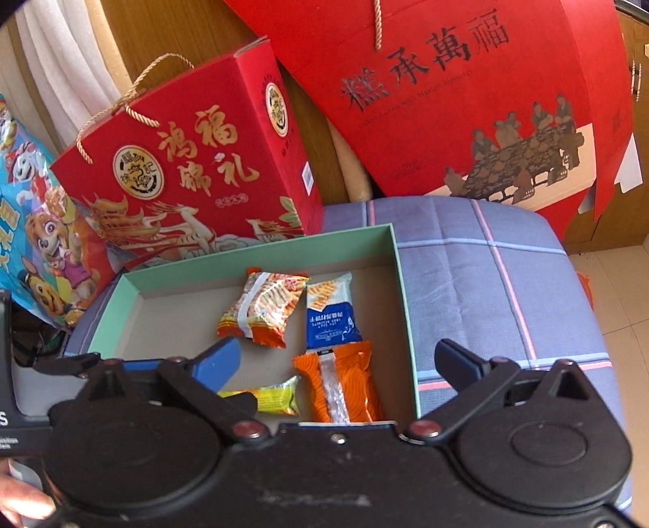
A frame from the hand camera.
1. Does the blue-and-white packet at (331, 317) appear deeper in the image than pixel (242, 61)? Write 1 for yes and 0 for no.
1
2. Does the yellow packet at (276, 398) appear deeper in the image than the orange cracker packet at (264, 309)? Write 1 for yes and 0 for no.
0
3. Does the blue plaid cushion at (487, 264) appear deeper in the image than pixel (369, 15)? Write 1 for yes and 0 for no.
1
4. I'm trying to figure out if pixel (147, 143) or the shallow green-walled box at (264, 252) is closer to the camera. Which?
That's pixel (147, 143).
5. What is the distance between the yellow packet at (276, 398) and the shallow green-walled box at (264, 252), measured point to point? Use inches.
~6.3 inches
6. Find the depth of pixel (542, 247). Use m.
About 0.336 metres from the camera.
